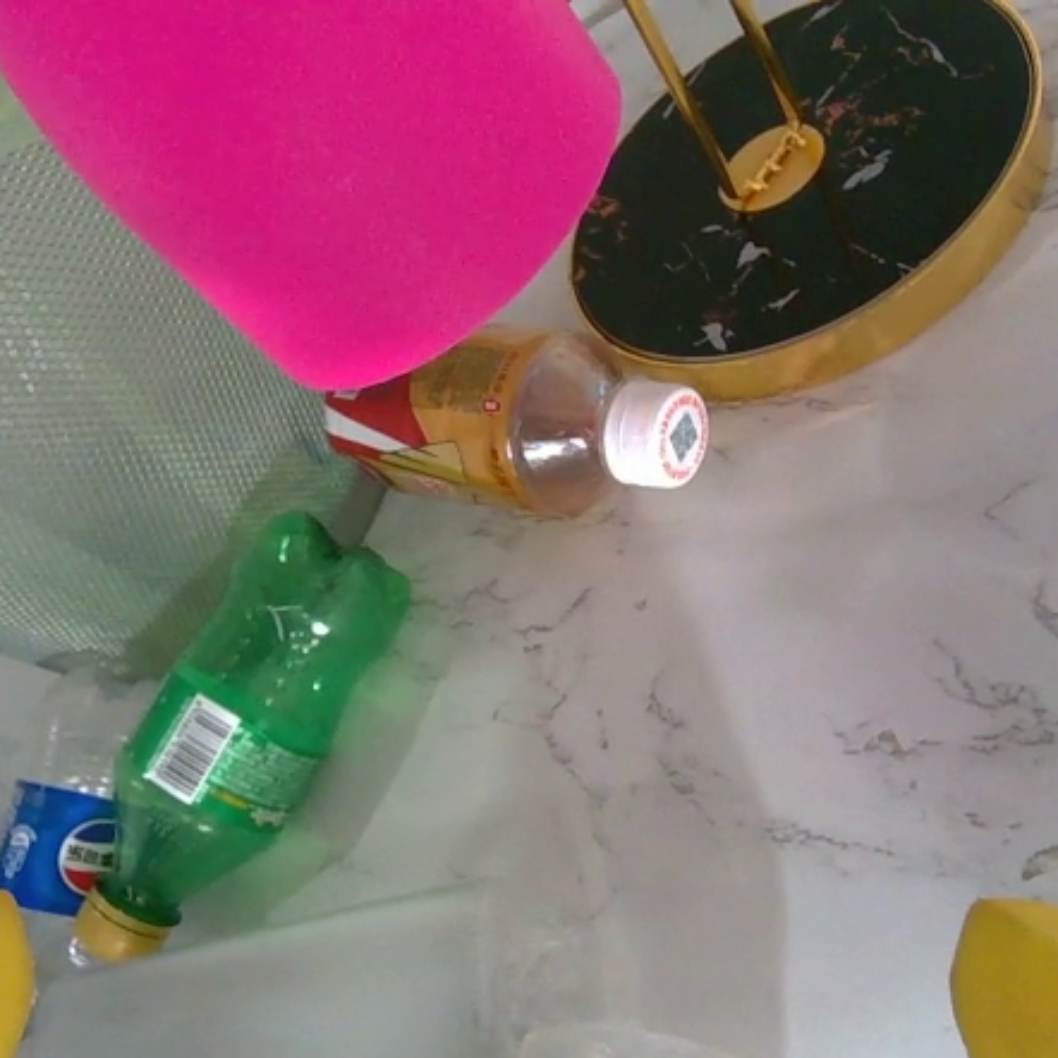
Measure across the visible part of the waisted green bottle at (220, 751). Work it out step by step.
Physical span ≈ 5.9 cm
Edge pixels: (149, 709), (301, 800)
Span in pixels = √((301 − 149)² + (800 − 709)²) = 177 px
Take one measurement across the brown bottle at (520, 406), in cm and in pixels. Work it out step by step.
Physical span ≈ 5.3 cm
Edge pixels: (500, 503), (535, 334)
Span in pixels = √((535 − 500)² + (503 − 334)²) = 173 px
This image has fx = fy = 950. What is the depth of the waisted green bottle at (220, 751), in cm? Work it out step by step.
Distance from the camera = focal length × physical span ÷ span in pixels = 950 × 5.9 ÷ 177 = 31.7 cm
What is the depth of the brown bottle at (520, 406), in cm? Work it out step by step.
Distance from the camera = focal length × physical span ÷ span in pixels = 950 × 5.3 ÷ 173 = 29.1 cm
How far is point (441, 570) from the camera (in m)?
0.347
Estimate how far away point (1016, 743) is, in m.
0.212
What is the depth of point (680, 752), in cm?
26.0
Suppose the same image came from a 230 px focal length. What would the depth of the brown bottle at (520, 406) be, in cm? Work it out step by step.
Distance from the camera = focal length × physical span ÷ span in pixels = 230 × 5.3 ÷ 173 = 7.0 cm
